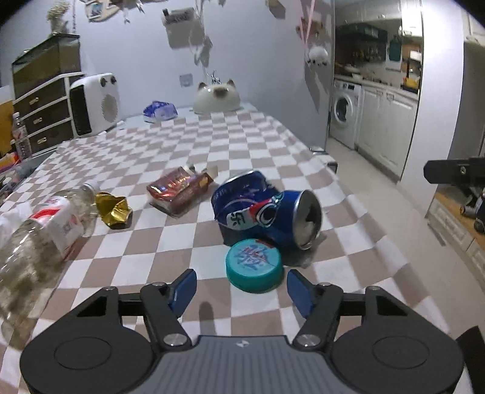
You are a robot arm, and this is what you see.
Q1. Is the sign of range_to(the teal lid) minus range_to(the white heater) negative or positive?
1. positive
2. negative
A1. 2. negative

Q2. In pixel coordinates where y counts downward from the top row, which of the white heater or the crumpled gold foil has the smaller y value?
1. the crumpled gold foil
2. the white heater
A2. 2. the white heater

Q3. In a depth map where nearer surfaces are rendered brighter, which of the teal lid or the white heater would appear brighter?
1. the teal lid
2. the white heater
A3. 1. the teal lid

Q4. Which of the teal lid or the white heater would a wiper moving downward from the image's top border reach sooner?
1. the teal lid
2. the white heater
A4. 2. the white heater

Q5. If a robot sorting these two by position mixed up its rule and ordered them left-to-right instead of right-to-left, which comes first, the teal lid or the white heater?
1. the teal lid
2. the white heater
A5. 2. the white heater

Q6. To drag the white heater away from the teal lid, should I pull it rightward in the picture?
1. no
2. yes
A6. 1. no

